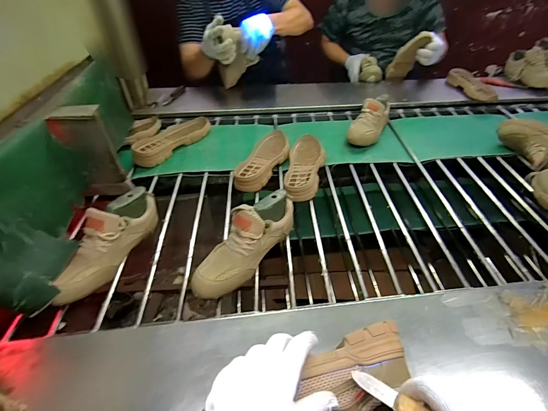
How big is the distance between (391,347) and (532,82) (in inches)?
56.36

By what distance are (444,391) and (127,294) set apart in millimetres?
750

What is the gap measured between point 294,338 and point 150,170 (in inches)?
27.88

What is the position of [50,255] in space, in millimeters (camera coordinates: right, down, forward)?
(-390, 90, 596)

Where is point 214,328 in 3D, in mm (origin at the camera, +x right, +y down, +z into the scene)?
(-95, 203, 526)

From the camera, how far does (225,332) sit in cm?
52.0

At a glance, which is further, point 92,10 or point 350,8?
point 350,8

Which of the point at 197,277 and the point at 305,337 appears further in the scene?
the point at 197,277

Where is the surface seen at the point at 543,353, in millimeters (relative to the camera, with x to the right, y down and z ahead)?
(430, 236, 455)

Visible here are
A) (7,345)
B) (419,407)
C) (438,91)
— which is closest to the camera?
(419,407)

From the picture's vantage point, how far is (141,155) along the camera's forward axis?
36.72 inches

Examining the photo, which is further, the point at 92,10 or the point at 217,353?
the point at 92,10

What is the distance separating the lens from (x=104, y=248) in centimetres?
63.3

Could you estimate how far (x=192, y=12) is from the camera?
126.1 centimetres

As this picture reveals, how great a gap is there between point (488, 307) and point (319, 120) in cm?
82.7

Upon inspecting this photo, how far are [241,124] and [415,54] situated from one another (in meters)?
0.73

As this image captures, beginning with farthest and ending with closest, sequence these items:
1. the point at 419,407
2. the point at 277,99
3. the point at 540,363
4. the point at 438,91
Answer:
the point at 277,99 → the point at 438,91 → the point at 540,363 → the point at 419,407

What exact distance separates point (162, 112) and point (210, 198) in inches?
13.98

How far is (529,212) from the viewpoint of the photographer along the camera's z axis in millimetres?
738

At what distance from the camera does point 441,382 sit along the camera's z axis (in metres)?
0.43

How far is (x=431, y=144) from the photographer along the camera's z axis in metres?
1.01

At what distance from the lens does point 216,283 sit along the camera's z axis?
0.58 metres
